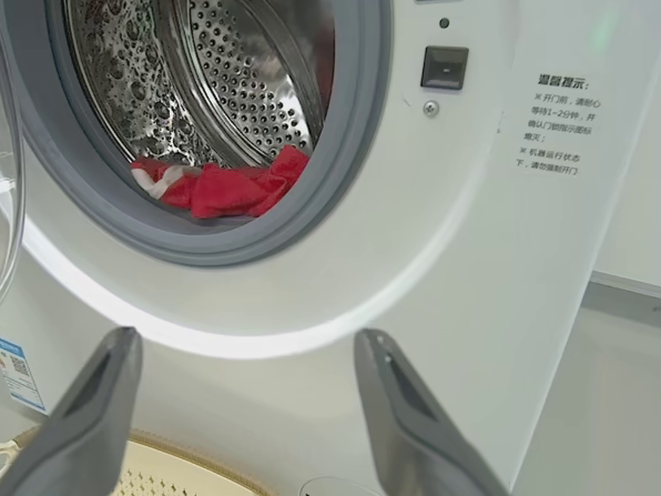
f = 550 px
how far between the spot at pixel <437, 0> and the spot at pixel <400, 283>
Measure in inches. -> Around 6.1 in, point to point.
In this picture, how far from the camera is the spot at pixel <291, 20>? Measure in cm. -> 68.2 cm or so.
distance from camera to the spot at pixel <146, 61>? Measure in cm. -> Roughly 67.0 cm from the viewpoint.
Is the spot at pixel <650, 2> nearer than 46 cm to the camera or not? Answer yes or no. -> yes
